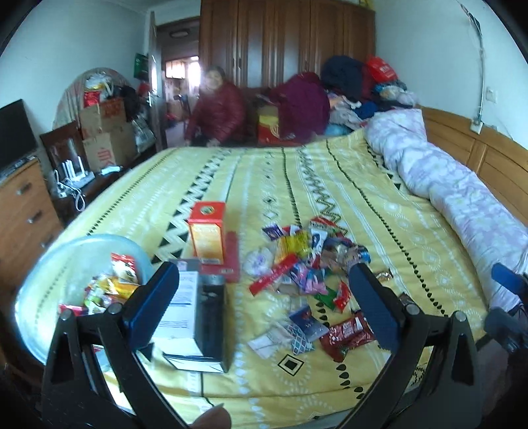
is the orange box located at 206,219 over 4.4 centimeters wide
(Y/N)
Y.
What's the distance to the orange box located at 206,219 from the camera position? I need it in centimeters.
The camera is 39.7 centimeters from the orange box located at 206,219.
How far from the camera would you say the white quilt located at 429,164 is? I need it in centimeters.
It's 67.3 centimeters away.
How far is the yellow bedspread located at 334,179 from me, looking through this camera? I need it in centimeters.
Looks like 93.9 centimeters.
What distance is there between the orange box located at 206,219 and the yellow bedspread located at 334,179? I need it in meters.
Somewhere around 0.737 meters.
